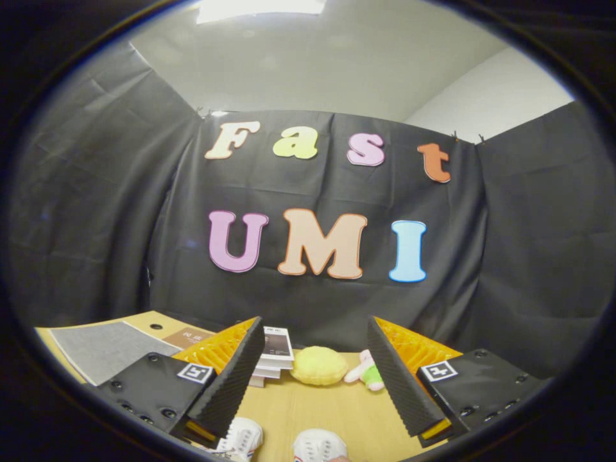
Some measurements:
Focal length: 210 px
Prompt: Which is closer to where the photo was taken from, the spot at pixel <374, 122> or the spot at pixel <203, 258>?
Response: The spot at pixel <203, 258>.

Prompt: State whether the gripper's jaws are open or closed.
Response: Open, with nothing between them

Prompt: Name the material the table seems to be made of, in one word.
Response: Wood

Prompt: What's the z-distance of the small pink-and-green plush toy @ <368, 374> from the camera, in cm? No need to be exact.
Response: Roughly 43 centimetres.

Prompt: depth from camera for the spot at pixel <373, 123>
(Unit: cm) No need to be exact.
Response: That's 113 centimetres.

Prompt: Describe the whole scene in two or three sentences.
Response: A wide-angle view looks past two black and yellow gripper fingers over a light wooden tabletop, with a pair of white shoes at the bottom edge. On the table are a grey mat, a stack of books or boxes, a yellow plush object and a small pink and green toy. Black cloth hangs behind it, with large colourful letters spelling "Fast UMI".

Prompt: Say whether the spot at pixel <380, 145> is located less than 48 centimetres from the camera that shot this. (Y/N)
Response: N

